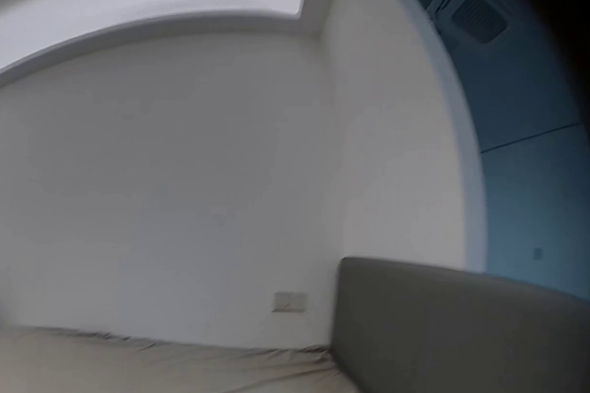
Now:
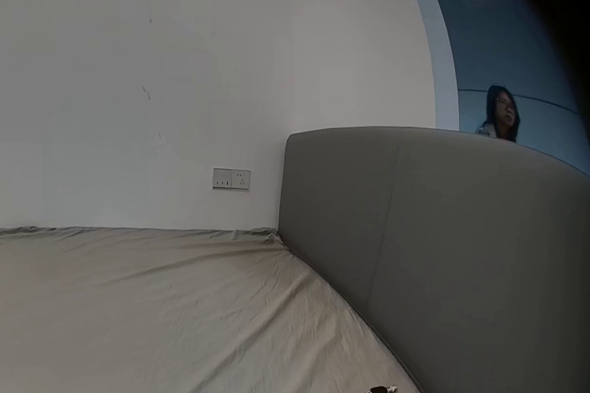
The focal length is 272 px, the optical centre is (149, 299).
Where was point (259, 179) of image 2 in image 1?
[314, 300]
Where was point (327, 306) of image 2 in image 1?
out of view
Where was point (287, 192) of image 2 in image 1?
[338, 313]
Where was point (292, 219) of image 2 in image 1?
[342, 339]
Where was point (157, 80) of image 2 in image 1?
[226, 210]
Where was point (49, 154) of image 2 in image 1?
[128, 270]
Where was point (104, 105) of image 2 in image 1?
[179, 231]
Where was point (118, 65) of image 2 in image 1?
[192, 193]
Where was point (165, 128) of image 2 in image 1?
[232, 256]
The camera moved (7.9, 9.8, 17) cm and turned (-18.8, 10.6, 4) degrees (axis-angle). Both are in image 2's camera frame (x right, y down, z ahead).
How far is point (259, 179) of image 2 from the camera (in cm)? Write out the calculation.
Match in image 1: (314, 300)
Lens distortion: too large to triangulate
Depth ≈ 113.5 cm
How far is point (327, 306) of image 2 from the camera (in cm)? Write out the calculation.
Match in image 1: out of view, so can't triangulate
Depth ≈ 64.5 cm
